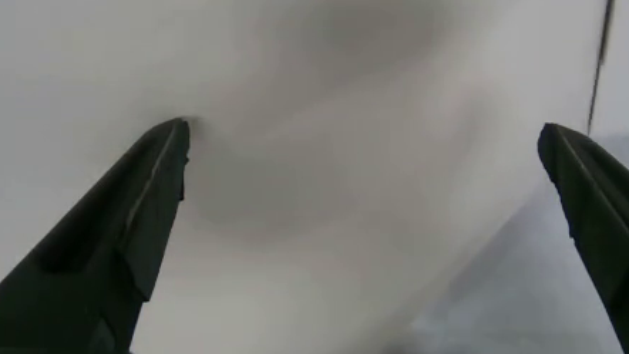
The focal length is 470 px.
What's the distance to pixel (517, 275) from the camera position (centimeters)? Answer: 63.8cm.
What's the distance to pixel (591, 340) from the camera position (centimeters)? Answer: 58.0cm.
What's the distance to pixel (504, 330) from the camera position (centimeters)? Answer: 63.3cm.
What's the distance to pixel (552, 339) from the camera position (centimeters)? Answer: 60.1cm.
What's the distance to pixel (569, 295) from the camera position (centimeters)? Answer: 60.1cm.
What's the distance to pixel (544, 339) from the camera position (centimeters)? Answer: 60.8cm.
